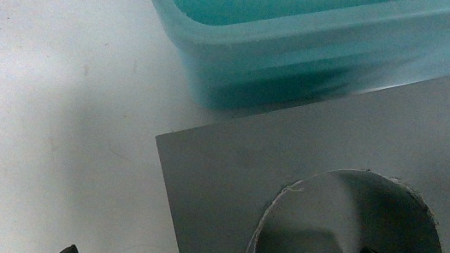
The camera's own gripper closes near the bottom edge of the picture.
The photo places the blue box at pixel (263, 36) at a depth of 81 mm.
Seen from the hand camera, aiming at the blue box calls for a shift up.
